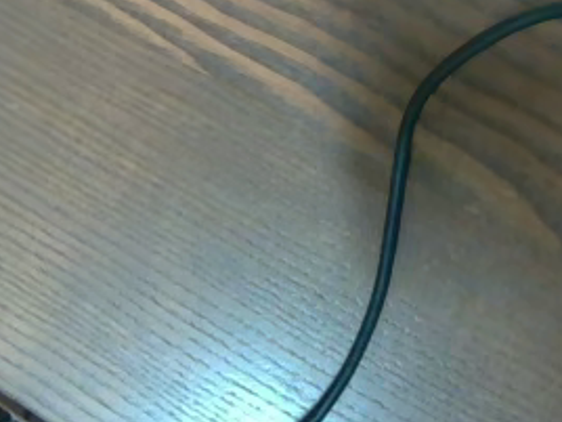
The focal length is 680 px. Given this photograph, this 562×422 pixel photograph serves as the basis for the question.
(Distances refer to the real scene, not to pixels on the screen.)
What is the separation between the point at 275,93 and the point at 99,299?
0.094m

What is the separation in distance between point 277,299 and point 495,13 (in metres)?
0.120

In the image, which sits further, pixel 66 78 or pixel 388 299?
pixel 66 78

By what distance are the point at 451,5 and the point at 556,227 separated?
82 mm

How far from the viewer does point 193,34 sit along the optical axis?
0.784ft

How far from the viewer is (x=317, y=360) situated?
0.228m

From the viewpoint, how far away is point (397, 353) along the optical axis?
224mm

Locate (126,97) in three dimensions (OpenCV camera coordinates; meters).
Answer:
(-0.054, -0.040, 0.242)

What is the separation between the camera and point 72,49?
0.807 feet

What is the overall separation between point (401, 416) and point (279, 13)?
142 mm

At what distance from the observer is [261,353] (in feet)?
0.759

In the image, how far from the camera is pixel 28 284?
24.6 centimetres

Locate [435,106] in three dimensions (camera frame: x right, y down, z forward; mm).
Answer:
(52, -35, 224)

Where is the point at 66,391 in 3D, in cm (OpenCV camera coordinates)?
(-7.4, 6.3, 24.2)

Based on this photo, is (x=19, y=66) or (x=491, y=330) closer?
(x=491, y=330)

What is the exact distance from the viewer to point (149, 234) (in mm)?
239

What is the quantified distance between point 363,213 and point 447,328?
4.7 centimetres

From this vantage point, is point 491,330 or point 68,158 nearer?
point 491,330

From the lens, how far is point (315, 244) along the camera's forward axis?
23.0cm

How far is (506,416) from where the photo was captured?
218 millimetres

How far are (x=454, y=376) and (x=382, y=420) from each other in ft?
0.090
